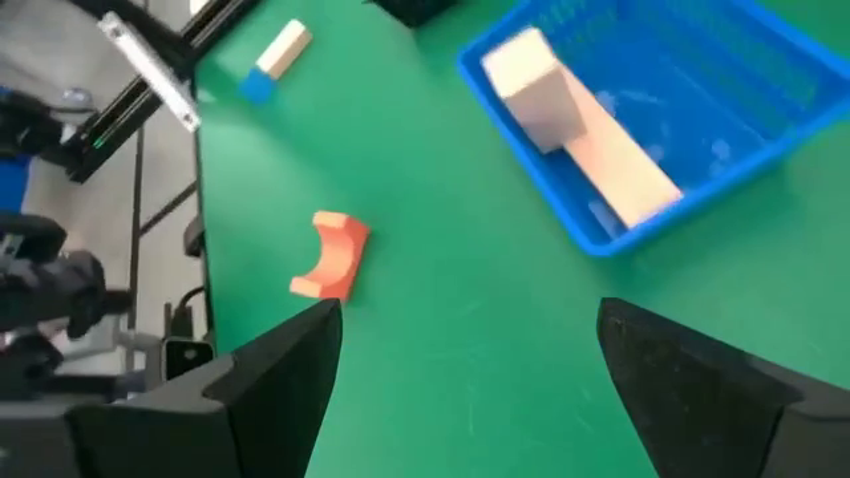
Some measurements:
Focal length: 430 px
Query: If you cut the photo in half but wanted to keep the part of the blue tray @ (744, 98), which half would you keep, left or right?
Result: right
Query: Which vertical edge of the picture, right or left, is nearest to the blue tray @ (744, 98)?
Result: right
